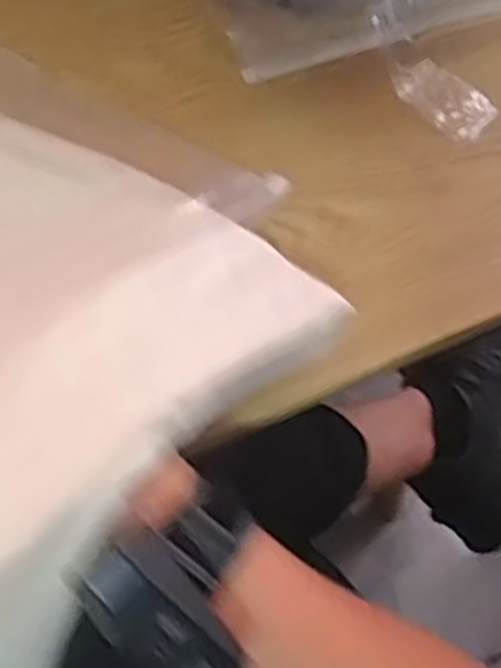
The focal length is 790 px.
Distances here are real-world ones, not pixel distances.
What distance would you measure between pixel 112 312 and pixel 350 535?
3.006 ft

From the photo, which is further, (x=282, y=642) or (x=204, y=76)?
(x=204, y=76)

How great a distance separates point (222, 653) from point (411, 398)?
458 mm

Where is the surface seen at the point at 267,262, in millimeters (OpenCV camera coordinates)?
(9, -39, 423)

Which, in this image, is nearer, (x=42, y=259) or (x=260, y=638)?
(x=260, y=638)

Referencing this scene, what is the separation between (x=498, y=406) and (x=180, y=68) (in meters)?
0.453

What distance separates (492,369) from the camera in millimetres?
782

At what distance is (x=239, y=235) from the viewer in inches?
17.32

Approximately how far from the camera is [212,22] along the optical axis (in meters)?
0.560

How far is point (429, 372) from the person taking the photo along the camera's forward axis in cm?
74.0

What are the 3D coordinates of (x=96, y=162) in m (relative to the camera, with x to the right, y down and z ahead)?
(-0.094, -0.105, 0.482)

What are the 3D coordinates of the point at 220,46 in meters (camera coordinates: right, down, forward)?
(-0.022, -0.207, 0.550)

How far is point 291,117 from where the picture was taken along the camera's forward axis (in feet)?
1.745

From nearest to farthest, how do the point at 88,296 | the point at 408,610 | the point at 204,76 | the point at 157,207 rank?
the point at 88,296 → the point at 157,207 → the point at 204,76 → the point at 408,610

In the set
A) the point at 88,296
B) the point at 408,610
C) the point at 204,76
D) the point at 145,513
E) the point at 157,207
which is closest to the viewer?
the point at 145,513

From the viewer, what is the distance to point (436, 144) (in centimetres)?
53.6

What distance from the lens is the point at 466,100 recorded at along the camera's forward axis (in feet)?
1.777

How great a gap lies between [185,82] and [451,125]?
192mm

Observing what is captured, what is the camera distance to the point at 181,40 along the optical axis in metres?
0.563

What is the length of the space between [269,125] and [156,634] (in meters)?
0.343

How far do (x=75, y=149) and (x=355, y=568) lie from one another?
0.891m

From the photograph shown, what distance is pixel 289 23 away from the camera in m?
0.545

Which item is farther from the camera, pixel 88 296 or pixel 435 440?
pixel 435 440
